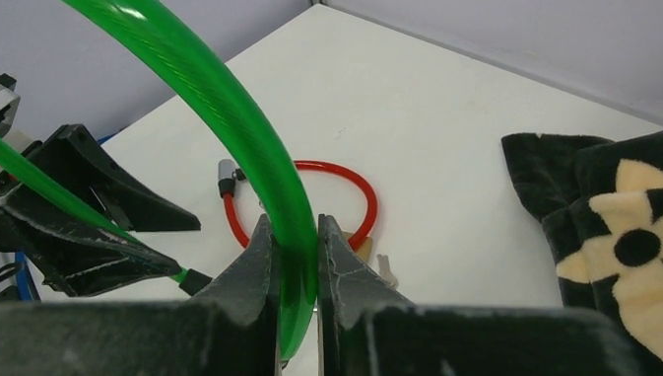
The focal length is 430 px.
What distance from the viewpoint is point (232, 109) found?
9.0cm

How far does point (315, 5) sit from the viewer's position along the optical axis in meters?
0.891

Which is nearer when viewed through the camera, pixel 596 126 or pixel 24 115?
pixel 596 126

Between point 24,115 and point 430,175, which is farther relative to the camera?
point 24,115

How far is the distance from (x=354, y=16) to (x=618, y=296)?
2.242 ft

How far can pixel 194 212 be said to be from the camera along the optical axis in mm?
584

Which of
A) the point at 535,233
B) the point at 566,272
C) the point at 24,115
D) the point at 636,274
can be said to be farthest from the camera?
the point at 24,115

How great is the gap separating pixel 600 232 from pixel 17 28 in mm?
764

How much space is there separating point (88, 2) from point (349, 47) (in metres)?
0.732

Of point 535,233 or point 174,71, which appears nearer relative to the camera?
point 174,71

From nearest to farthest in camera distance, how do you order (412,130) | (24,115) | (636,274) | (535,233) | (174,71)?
(174,71) < (636,274) < (535,233) < (412,130) < (24,115)

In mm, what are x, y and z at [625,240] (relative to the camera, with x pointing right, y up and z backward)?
(220, -39, -331)

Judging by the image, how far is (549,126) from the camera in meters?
0.568

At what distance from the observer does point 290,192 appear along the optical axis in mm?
104

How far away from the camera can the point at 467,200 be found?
51.7 centimetres

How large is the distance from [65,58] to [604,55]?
2.584 feet

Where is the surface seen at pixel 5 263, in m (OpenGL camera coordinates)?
(-0.470, -0.109, -0.586)

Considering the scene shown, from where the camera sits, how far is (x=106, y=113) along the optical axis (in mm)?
742

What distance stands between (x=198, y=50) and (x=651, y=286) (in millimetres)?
340

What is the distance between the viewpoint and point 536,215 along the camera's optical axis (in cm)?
44.5

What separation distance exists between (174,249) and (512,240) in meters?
0.409

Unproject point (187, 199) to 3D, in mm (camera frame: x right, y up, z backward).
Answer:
(-207, -17, -601)

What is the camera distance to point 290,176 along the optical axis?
0.103 m
